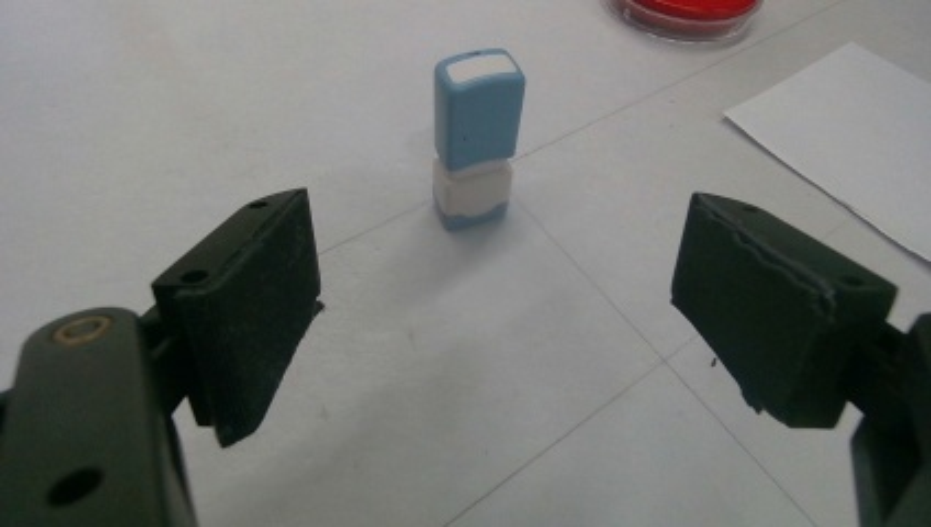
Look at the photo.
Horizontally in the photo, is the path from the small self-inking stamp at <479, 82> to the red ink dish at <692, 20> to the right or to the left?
Right.
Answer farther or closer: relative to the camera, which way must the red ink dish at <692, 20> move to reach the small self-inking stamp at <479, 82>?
Closer.
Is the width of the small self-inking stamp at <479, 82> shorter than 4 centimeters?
Yes.
